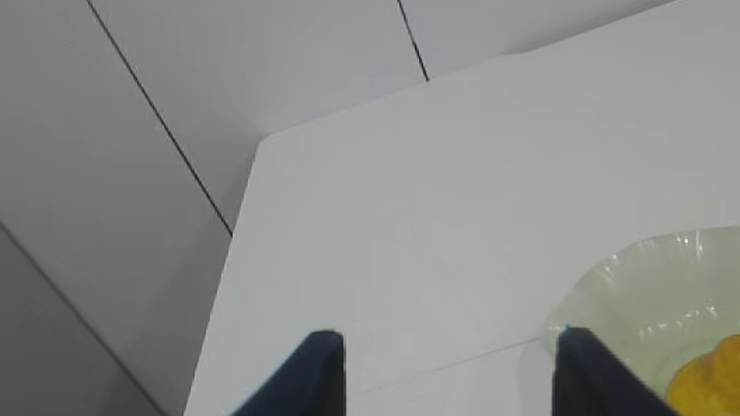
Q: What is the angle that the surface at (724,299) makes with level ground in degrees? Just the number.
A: 49
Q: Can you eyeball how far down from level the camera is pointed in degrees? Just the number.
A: 30
